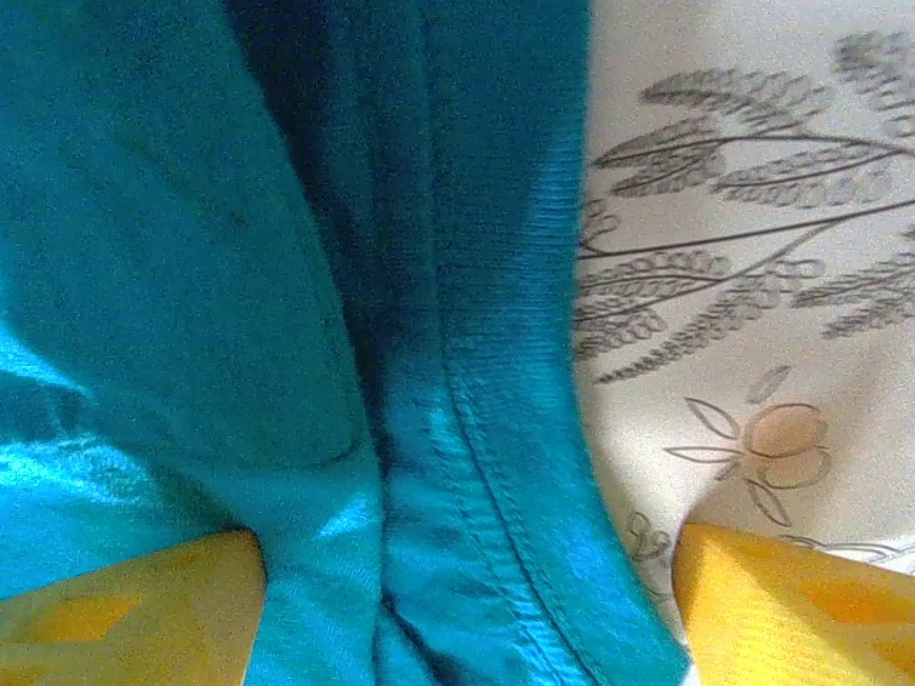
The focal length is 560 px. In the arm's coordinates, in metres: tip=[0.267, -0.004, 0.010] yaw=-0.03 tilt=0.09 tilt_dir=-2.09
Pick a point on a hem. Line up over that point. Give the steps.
Hem: pixel (493, 429)
Going straight down, the gripper lands at: (468, 555)
Offset right in the picture ≈ 0.003 m
Offset up in the picture ≈ 0.028 m
Picture right, in the arm's axes = (cos(yaw), sin(yaw)) = (cos(-0.03), sin(-0.03)) = (1.000, -0.030)
Picture up, in the arm's axes = (-sin(yaw), cos(yaw)) = (0.030, 1.000)
Move = offset right × picture right + offset up × picture up = 0.003 × (1.000, -0.030) + 0.028 × (0.030, 1.000) = (0.004, 0.028) m
New position = tip + move = (0.267, -0.004) + (0.004, 0.028) = (0.271, 0.024) m
Distance to move = √(0.004² + 0.028²) = 0.028 m
Lined up already (within 0.02 m)? 0.028 ≥ 0.02, so no
